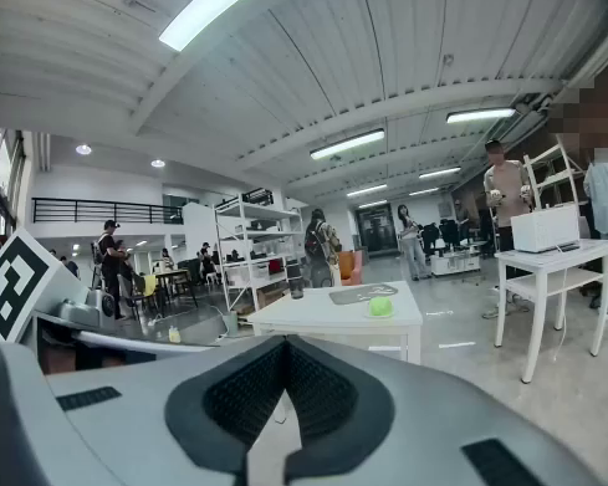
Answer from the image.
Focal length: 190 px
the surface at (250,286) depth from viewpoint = 2.52 m
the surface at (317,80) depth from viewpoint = 1.75 m
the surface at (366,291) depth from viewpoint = 1.09 m
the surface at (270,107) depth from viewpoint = 2.07 m
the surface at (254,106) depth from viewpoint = 1.98 m
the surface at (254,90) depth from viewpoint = 1.73 m
